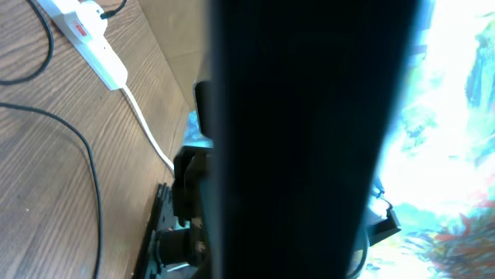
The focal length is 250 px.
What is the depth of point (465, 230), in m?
1.278
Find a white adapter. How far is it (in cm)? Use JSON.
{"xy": [81, 24], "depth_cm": 38.5}
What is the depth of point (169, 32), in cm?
76.7
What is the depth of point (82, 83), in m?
0.421
